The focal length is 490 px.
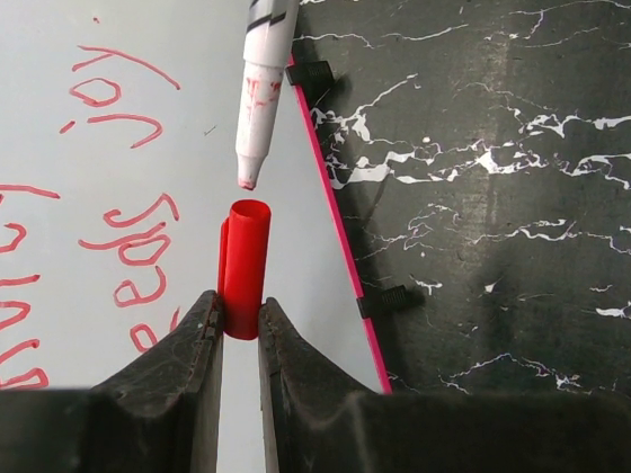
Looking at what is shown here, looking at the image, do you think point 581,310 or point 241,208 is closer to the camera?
point 241,208

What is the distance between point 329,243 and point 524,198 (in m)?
0.112

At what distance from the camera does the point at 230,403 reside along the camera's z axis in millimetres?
247

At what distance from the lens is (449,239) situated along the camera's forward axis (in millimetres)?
310

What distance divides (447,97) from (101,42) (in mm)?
214

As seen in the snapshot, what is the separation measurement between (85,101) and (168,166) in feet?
0.200

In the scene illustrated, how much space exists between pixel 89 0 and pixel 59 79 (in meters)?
0.060

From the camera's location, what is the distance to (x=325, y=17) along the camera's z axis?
352 millimetres

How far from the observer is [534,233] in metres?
0.289

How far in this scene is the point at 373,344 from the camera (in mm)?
297

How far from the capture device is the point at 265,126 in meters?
0.108

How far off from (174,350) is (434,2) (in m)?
0.300

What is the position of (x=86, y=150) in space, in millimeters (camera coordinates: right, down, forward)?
(-129, -49, 260)

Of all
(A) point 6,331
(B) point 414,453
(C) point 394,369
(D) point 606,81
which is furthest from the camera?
(C) point 394,369

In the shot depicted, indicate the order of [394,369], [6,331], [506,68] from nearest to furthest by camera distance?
[6,331] < [506,68] < [394,369]

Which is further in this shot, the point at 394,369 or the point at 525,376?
the point at 394,369

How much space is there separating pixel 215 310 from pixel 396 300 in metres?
0.208

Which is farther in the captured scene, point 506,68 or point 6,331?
point 506,68

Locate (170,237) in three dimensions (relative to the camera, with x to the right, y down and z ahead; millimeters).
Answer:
(-81, 0, 265)

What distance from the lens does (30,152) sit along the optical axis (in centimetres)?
24.8

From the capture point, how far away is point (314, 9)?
0.356 metres

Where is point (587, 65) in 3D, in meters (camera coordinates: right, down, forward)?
(0.143, -0.091, 0.281)

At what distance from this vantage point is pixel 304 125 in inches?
12.66
